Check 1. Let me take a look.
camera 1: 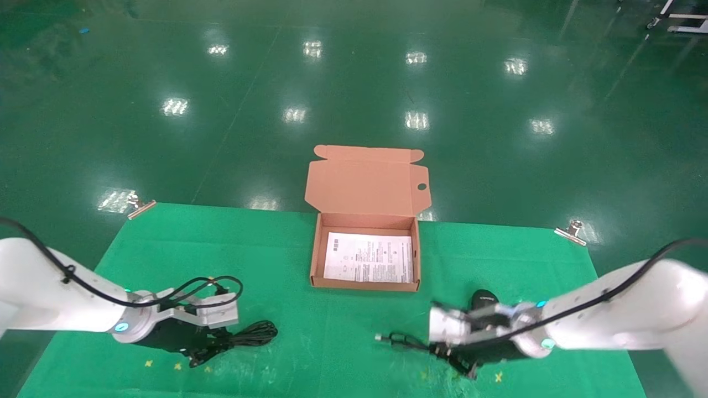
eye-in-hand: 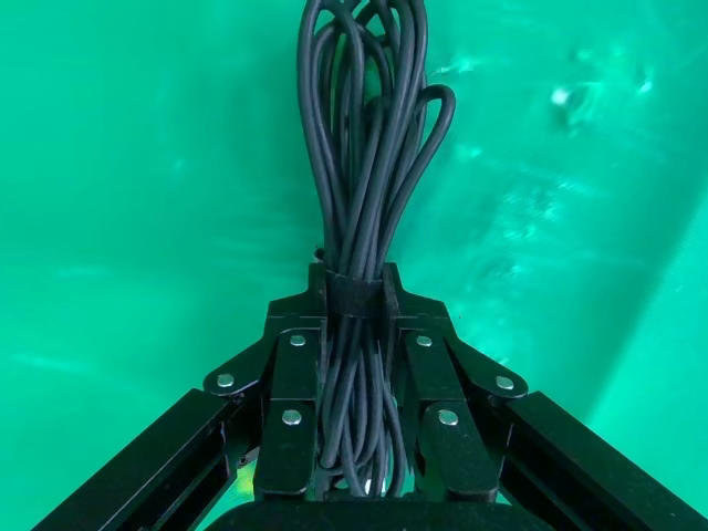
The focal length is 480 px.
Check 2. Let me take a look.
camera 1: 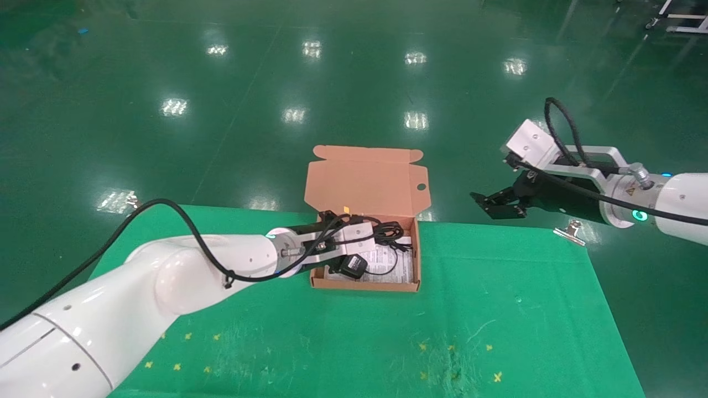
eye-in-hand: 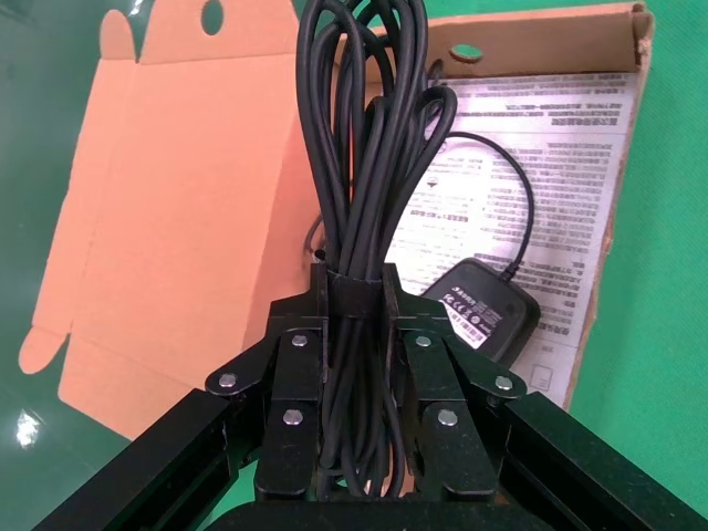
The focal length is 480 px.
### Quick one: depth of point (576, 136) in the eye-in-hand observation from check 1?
16.8 cm.

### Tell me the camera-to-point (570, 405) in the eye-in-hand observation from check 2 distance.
23.2 cm.

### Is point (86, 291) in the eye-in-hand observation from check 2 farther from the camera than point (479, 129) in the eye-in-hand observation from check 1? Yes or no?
Yes.

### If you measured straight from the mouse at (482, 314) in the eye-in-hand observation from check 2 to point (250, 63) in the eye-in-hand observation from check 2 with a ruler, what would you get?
21.6 cm.

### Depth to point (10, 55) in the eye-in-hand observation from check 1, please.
16.3 cm.

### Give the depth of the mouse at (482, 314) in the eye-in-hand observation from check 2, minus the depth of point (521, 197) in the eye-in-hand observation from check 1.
6.7 cm.

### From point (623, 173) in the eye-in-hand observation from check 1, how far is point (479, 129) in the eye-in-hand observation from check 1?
5.2 cm.

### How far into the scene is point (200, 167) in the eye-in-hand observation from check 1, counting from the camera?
16.9 cm.

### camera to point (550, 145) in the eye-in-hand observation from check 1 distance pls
16.8 cm.

